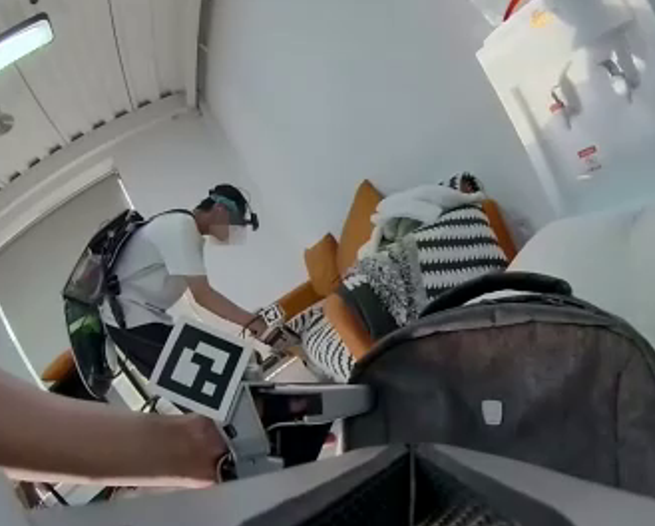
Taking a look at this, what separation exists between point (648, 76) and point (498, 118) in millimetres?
535

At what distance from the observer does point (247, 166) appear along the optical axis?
2.70 m

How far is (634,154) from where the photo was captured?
1.006 ft

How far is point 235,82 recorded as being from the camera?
213.8 centimetres

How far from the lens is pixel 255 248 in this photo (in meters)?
2.91

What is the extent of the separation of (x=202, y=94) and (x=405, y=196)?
2.89 m

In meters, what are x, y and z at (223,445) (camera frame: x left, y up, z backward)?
(0.090, -0.140, -0.223)

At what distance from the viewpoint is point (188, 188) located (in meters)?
2.86

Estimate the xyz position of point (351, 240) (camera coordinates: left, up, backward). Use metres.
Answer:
(-0.108, 0.107, -1.426)

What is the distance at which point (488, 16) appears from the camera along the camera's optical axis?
489 mm

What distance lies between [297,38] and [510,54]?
1.27m

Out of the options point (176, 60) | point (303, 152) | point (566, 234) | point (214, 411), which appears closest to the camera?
point (214, 411)

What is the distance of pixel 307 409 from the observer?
9.53 inches

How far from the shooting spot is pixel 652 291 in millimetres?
208

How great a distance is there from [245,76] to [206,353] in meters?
2.24

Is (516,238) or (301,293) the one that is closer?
(516,238)

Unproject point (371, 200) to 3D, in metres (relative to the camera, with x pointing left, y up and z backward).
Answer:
(-0.186, 0.281, -1.341)

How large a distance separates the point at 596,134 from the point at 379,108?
915 millimetres

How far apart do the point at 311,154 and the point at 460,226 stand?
1189mm

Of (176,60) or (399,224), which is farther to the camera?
(176,60)

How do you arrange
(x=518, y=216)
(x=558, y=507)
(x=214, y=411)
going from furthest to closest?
(x=518, y=216), (x=214, y=411), (x=558, y=507)

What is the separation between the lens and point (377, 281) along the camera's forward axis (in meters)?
0.67

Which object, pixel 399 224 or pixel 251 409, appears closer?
pixel 251 409
